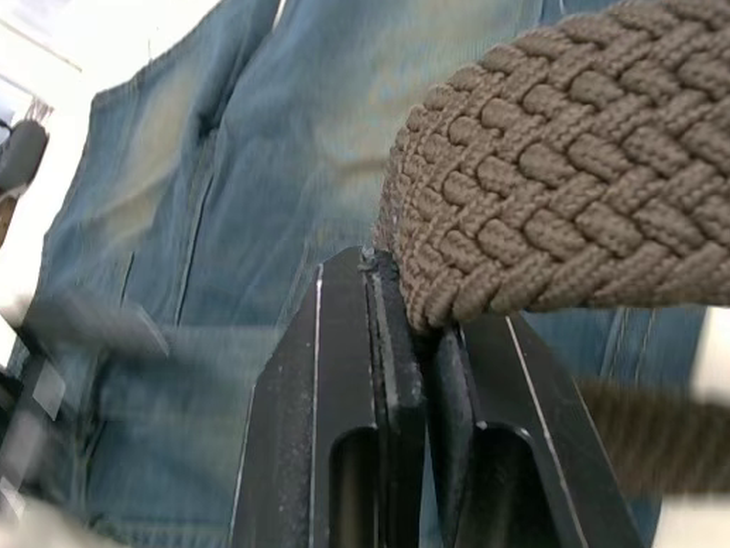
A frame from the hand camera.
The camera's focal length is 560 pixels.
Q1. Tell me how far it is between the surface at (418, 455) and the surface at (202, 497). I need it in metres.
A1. The direct distance between the surface at (418, 455) and the surface at (202, 497) works out to 0.222 metres.

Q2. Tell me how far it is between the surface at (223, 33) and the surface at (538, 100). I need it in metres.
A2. The direct distance between the surface at (223, 33) and the surface at (538, 100) works out to 0.454 metres.

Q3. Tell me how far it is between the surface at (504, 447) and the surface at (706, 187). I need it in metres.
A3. The direct distance between the surface at (504, 447) and the surface at (706, 187) works out to 0.035 metres.

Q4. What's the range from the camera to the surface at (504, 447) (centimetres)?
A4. The distance from the camera to the surface at (504, 447) is 5.9 centimetres.

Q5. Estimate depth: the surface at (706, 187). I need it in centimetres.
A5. The distance from the camera to the surface at (706, 187) is 5.7 centimetres.

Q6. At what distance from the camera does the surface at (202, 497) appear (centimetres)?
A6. The surface at (202, 497) appears at a camera distance of 25.3 centimetres.

